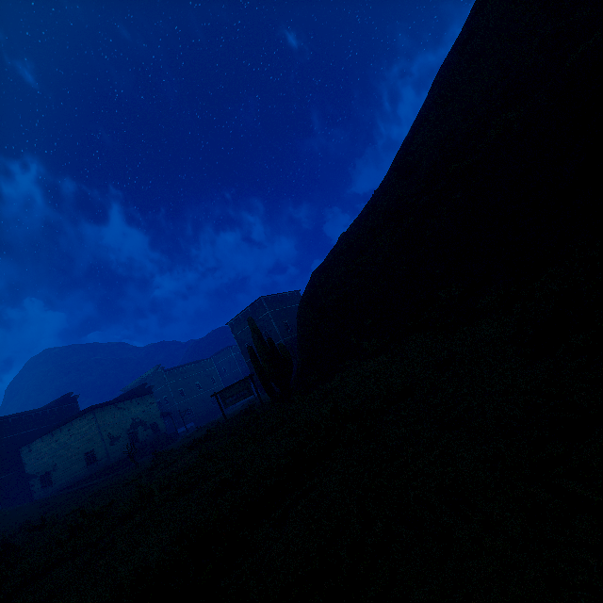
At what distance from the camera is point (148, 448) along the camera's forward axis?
35750 millimetres

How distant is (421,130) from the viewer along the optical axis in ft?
45.7

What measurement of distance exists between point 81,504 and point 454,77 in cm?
2685

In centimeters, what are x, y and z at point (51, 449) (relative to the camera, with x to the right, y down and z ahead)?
(-2743, 1627, 3306)

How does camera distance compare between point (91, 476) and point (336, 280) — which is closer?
point (336, 280)

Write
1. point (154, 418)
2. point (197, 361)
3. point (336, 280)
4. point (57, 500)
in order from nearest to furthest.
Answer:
point (336, 280), point (57, 500), point (154, 418), point (197, 361)

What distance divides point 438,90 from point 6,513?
36.1 metres

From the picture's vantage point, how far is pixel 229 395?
2114 centimetres

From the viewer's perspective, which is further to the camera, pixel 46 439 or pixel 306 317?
pixel 46 439

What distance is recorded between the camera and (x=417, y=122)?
14.2m

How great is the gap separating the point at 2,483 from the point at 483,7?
5382 centimetres

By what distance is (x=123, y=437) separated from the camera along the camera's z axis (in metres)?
34.7

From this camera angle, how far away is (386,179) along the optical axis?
1522 cm

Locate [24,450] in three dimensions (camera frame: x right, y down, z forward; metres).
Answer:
(-30.81, 16.64, 33.59)

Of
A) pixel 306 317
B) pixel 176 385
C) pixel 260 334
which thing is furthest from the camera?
pixel 176 385

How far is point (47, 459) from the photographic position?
33000 mm

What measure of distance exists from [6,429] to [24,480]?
6261 millimetres

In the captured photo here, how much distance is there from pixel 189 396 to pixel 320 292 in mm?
49977

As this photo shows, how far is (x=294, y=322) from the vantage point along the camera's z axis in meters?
40.9

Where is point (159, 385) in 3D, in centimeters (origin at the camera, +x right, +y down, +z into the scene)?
(-2596, 1544, 5519)

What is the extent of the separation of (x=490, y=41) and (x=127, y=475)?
28976mm

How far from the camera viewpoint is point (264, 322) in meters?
39.1

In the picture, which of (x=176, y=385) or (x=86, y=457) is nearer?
(x=86, y=457)
